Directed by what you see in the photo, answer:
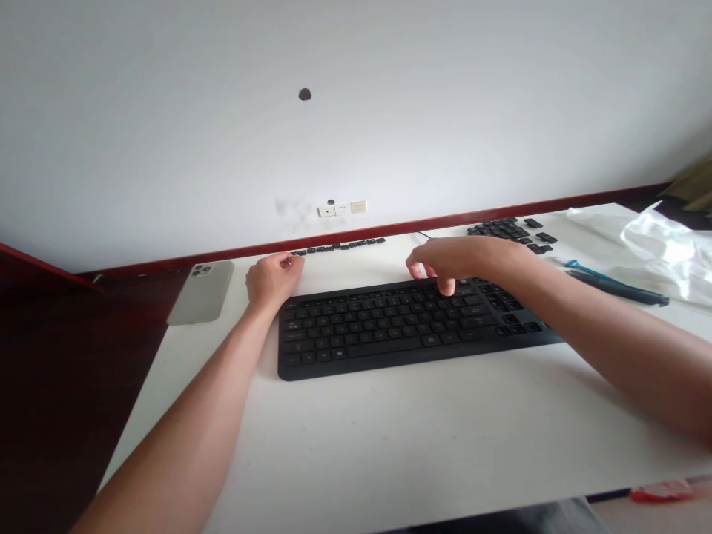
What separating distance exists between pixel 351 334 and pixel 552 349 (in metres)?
0.240

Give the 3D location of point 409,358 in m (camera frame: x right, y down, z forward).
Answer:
(0.065, 0.147, 0.284)

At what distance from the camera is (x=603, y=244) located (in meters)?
0.426

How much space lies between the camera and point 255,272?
0.350m

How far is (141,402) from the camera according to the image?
27.3 cm

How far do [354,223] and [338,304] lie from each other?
1096 millimetres

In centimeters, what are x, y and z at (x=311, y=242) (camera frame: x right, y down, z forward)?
(-32.1, -23.0, 163.7)

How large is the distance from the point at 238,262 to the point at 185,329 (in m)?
0.179

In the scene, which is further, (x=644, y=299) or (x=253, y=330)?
(x=644, y=299)

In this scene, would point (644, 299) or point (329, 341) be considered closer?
point (329, 341)

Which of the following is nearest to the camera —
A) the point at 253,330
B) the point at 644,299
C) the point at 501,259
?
the point at 501,259

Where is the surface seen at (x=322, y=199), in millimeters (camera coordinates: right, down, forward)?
(-184, -483, 1238)

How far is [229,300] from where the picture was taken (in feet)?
1.263

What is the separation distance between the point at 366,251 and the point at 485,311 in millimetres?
234

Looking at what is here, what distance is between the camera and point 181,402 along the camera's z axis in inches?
8.76

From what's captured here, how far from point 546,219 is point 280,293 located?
0.542m

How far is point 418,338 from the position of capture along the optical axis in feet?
0.969

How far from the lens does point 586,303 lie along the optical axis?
21.1 centimetres

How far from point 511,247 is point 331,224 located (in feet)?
3.815

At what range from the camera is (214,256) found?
4.976ft

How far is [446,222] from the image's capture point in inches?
59.73

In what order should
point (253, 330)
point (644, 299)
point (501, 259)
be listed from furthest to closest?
point (644, 299)
point (253, 330)
point (501, 259)
